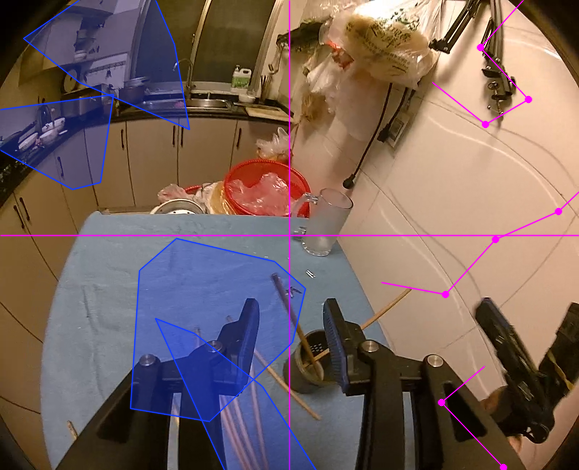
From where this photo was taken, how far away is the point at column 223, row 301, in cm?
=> 38.9
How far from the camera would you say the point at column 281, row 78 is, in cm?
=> 133.5
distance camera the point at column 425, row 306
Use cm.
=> 43.6
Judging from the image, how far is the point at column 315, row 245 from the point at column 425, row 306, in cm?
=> 30.7
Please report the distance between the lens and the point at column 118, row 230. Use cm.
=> 42.0
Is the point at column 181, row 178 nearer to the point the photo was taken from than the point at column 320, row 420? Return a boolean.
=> False
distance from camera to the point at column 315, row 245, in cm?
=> 53.3
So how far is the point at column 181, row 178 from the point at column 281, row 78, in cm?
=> 106.9
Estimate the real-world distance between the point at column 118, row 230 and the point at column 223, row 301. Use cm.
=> 32.3
